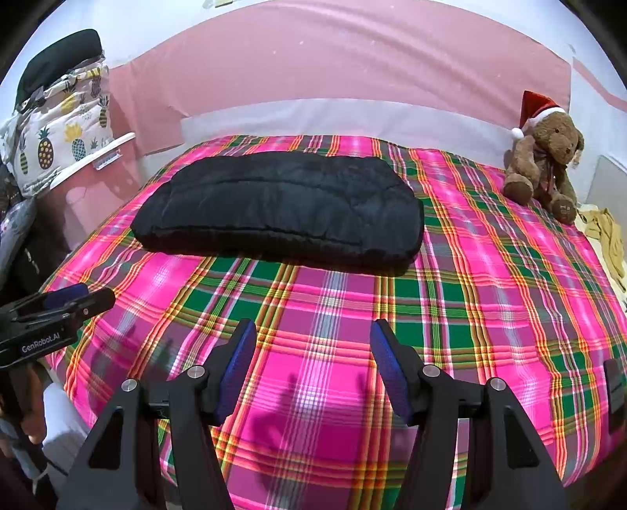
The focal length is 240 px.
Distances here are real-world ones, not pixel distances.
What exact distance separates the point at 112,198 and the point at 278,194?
716mm

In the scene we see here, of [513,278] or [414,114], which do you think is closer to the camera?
[513,278]

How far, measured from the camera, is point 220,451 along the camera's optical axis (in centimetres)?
16.3

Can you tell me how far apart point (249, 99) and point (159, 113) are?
20.31 inches

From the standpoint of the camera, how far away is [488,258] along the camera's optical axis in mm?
357

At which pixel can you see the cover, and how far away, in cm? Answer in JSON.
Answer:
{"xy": [489, 283], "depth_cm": 31.3}

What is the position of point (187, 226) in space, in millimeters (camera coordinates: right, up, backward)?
(-189, 55, -331)

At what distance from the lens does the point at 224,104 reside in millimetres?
791

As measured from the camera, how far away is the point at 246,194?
321mm

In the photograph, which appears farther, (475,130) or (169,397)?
(475,130)

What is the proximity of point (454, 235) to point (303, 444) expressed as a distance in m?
0.423

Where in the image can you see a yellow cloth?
[605,235]

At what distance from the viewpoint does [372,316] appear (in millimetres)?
286

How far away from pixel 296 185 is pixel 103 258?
424mm

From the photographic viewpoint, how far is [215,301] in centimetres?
30.3

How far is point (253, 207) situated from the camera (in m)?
0.316

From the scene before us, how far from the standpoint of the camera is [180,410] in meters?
0.055

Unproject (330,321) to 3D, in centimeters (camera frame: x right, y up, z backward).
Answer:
(2.3, -6.9, -28.0)

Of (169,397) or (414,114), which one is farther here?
(414,114)
